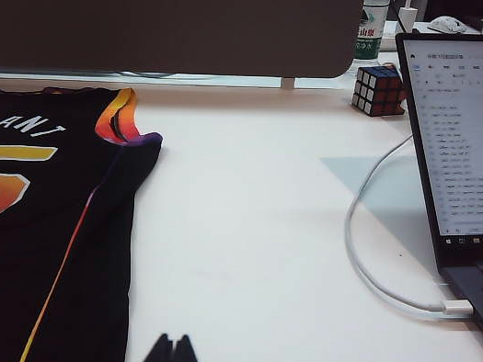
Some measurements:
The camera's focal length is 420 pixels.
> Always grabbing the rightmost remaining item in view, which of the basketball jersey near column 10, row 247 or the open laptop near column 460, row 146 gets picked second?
the basketball jersey
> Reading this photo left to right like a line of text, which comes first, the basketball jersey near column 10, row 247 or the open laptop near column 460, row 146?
the basketball jersey
